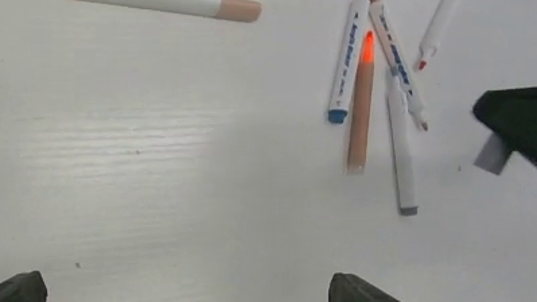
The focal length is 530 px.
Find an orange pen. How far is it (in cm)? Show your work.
Location: (357, 153)
Endpoints: (355, 173), (368, 31)
Size in pixels = sqrt((368 - 355)^2 + (173 - 31)^2) = 143 px
True size: about 10.4 cm
Distance = focal length * true size / size in pixels = 530 * 10.4 / 143 = 38.5 cm
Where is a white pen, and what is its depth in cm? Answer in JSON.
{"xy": [357, 16], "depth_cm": 37.3}
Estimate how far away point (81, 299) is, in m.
0.281
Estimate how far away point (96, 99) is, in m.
0.286
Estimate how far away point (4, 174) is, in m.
0.263
